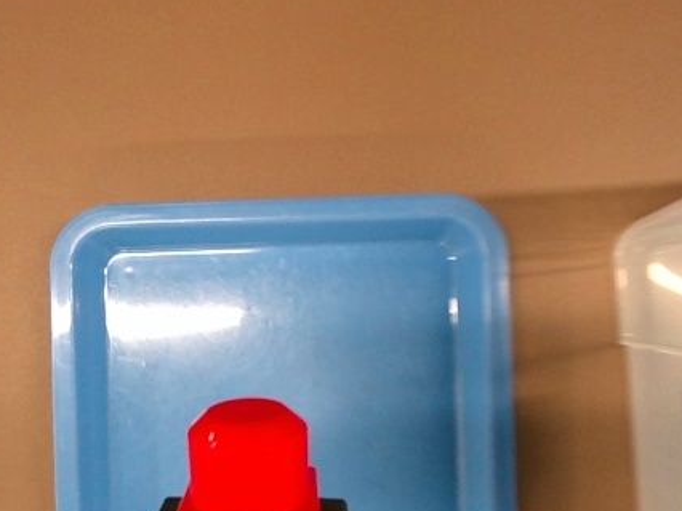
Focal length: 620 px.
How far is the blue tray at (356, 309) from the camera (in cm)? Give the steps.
Physical size ≈ 26.4 cm
Edges: (54, 408), (512, 396)
Size in the image = √((512 - 54)² + (408 - 396)²) = 458 px
Distance from the camera = focal length · physical size / size in the image = 620 · 26.4 / 458 = 35.7 cm
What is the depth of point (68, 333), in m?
0.358
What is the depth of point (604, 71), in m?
0.381
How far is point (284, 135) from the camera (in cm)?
38.3
